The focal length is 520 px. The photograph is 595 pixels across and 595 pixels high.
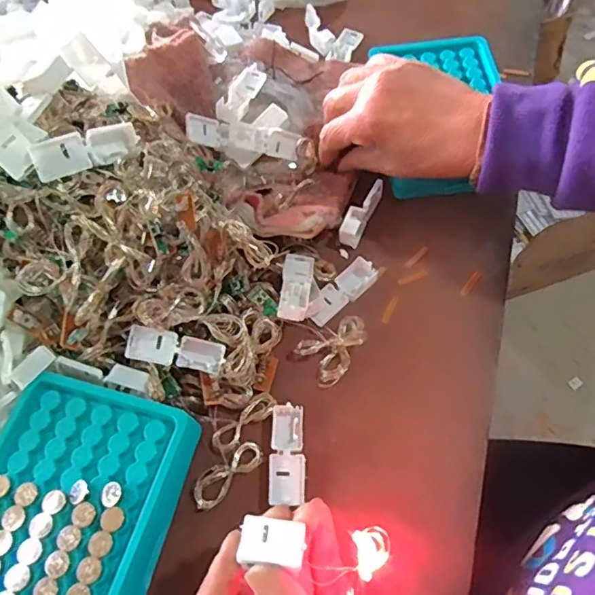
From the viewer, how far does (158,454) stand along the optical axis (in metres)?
0.278

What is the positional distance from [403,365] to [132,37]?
31.9 cm

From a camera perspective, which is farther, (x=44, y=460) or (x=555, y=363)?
(x=555, y=363)

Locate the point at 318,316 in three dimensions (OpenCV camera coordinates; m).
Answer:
(0.014, 0.012, 0.345)

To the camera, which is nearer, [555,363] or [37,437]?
[37,437]

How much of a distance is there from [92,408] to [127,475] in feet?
0.150

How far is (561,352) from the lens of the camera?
1.128 metres

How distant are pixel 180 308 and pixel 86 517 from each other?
0.119 metres

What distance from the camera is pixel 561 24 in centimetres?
118.1

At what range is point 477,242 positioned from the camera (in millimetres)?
379

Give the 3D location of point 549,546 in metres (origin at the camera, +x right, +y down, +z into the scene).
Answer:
(0.142, 0.140, 0.293)

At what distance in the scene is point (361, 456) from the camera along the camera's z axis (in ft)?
1.000

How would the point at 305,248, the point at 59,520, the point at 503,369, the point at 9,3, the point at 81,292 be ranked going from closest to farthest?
the point at 59,520
the point at 81,292
the point at 305,248
the point at 9,3
the point at 503,369

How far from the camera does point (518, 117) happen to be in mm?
299

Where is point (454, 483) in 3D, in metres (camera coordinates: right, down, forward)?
(0.090, 0.106, 0.298)

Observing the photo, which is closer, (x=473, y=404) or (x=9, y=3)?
(x=473, y=404)

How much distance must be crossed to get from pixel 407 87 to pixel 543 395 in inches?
36.52

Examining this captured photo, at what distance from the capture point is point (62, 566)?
0.251m

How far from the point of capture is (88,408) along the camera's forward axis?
293 mm

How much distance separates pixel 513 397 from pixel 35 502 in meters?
0.988

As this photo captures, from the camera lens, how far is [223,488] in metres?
0.298

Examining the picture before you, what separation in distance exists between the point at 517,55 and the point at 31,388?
48.7cm

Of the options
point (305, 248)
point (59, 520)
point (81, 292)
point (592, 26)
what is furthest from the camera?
point (592, 26)
